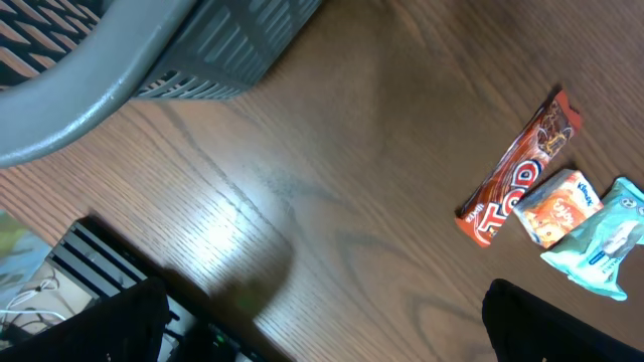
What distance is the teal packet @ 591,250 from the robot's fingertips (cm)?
approx. 36.9 centimeters

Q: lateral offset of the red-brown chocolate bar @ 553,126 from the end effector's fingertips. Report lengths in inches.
9.4 inches to the right

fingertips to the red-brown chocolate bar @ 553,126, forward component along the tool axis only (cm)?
approx. 25.7 centimeters

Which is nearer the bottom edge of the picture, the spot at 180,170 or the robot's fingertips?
the robot's fingertips

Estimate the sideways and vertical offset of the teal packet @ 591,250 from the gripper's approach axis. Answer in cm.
27.7 centimeters to the right / 14.0 centimeters down

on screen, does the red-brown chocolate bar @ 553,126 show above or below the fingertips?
above

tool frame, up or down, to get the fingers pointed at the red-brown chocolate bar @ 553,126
down

